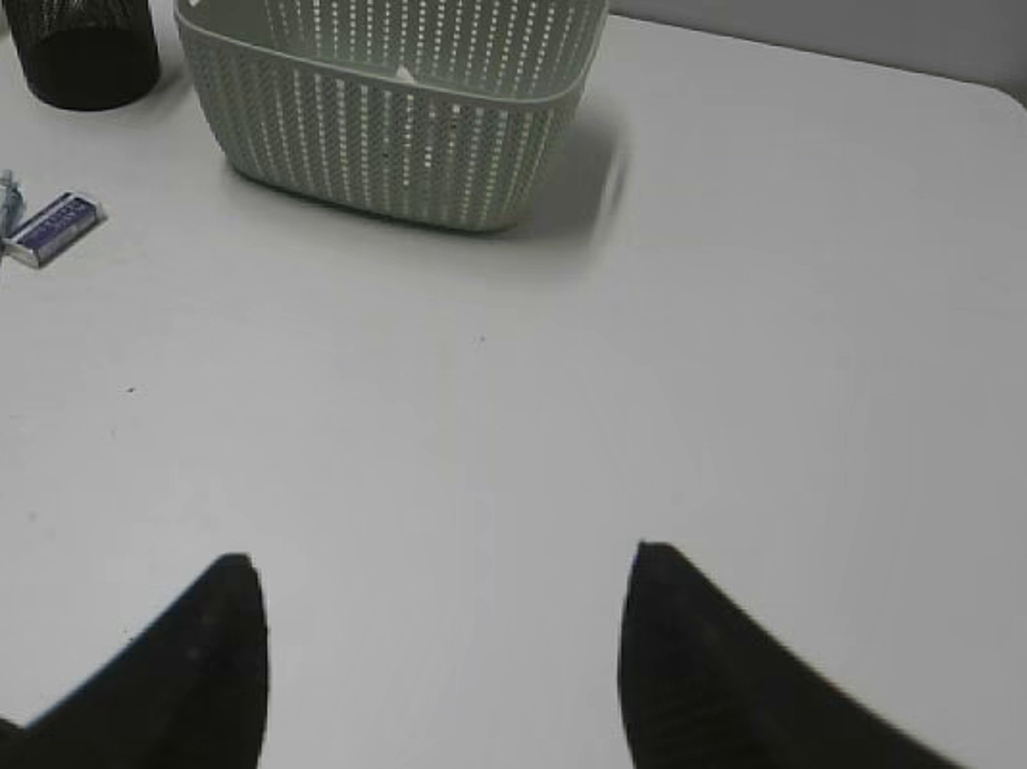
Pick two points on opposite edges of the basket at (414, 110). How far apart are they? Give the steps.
Actual span ~ 18.6 cm
Edge pixels: (206, 115), (572, 115)
Span in the image = 572 - 206 = 366 px
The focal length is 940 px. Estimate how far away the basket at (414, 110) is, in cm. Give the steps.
Depth = focal length * actual span / span in the image = 940 * 18.6 / 366 = 47.8 cm
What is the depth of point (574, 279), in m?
0.49
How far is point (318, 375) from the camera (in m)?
0.44
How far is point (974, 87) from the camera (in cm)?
63.8
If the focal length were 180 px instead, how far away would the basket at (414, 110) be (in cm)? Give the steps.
Depth = focal length * actual span / span in the image = 180 * 18.6 / 366 = 9.1 cm
